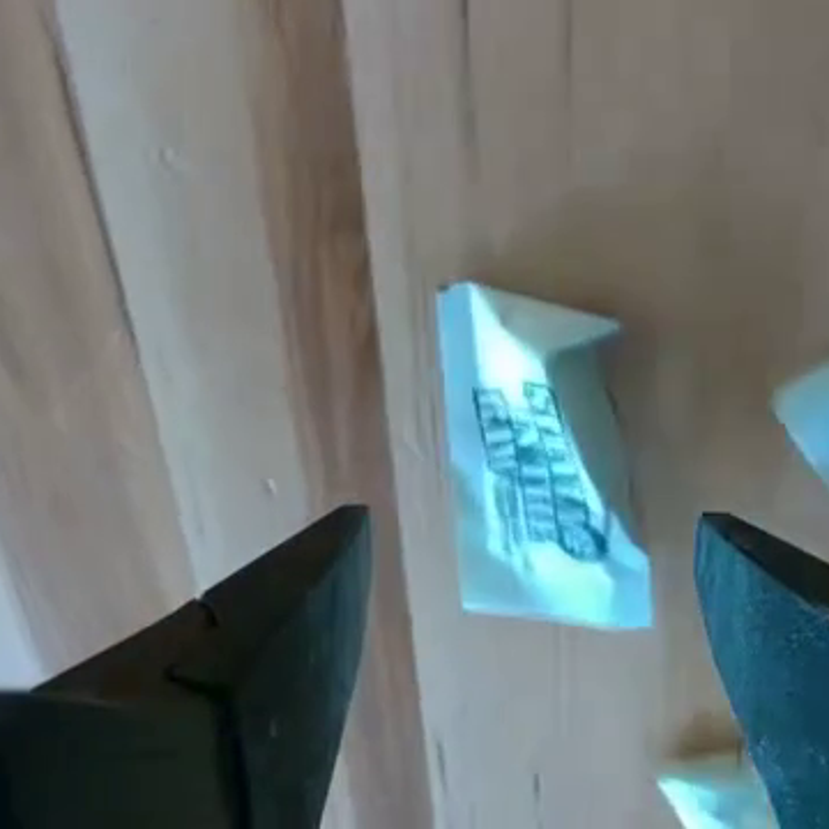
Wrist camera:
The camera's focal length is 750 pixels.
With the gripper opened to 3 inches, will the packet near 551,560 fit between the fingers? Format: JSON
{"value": true}

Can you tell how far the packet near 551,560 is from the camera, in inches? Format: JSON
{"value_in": 5}

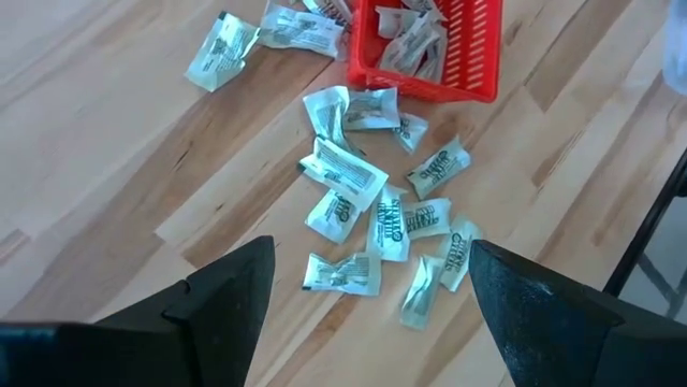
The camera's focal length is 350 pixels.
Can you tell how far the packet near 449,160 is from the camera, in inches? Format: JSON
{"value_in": 12}

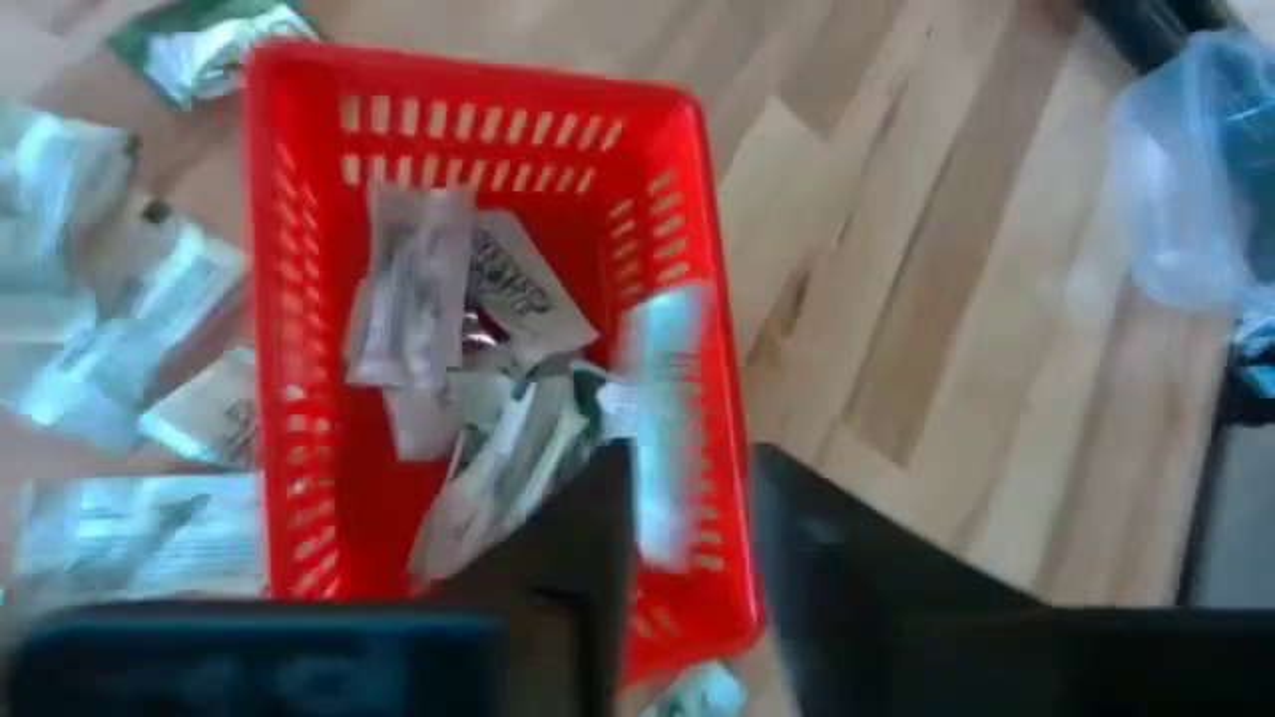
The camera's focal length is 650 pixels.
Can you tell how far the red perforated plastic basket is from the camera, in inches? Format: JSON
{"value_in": 8}

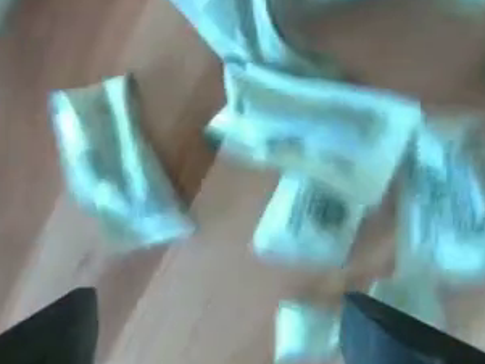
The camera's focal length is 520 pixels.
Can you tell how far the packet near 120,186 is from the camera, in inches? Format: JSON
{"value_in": 7}

